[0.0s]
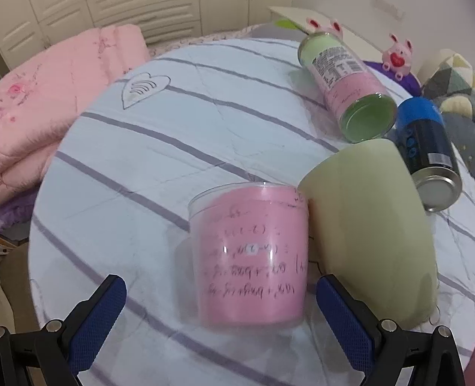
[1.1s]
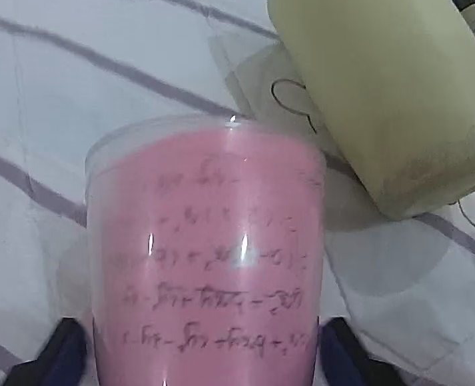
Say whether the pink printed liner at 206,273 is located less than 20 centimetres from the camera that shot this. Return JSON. {"answer": true}
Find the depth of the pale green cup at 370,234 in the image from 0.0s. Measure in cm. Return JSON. {"answer_cm": 10.0}
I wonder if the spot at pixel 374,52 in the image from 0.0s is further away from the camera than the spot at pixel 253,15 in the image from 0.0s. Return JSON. {"answer": false}
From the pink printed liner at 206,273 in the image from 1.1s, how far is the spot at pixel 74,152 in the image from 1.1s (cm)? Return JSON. {"answer_cm": 9.7}
